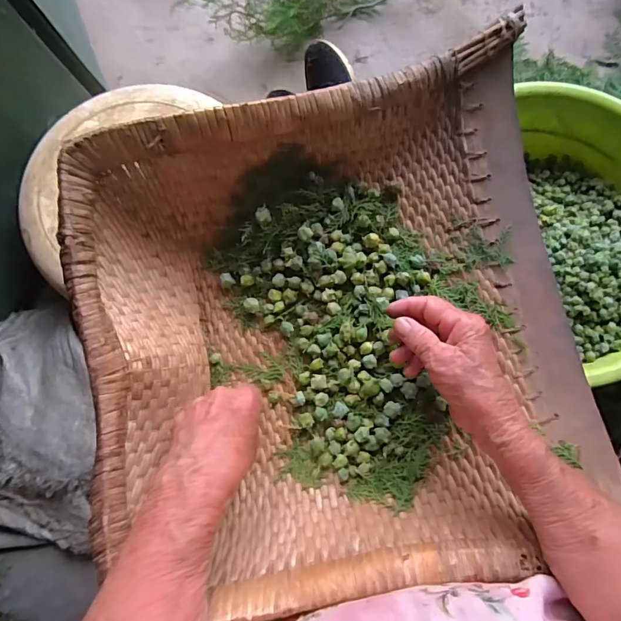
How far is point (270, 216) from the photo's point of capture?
434mm

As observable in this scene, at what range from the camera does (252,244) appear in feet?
1.446

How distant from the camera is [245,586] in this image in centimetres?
31.0

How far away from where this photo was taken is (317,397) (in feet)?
1.379

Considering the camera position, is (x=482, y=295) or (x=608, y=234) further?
(x=608, y=234)

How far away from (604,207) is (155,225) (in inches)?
26.27

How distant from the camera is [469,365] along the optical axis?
1.000 feet

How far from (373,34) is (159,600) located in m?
0.972

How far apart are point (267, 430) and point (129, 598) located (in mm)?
189

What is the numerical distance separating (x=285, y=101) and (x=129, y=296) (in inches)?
8.68

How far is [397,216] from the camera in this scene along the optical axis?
0.441 meters

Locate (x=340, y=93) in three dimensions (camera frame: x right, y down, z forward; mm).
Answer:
(29, -191, 374)

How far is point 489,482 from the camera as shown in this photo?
37.2 cm

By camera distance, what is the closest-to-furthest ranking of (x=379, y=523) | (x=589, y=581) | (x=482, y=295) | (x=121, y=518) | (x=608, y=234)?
(x=589, y=581)
(x=121, y=518)
(x=379, y=523)
(x=482, y=295)
(x=608, y=234)

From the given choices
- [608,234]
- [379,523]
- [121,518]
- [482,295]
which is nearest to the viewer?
[121,518]

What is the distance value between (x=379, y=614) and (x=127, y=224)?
0.379 metres

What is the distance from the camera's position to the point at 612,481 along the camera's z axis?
34.0 cm

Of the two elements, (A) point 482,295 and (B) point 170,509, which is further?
(A) point 482,295

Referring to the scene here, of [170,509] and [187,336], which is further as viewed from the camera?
[187,336]

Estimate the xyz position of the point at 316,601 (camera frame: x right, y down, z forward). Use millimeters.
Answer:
(6, 201, 295)

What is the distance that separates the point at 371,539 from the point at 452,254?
0.279 metres

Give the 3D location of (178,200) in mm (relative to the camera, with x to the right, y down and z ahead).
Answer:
(-122, -106, 432)

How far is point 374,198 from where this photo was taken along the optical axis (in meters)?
0.437
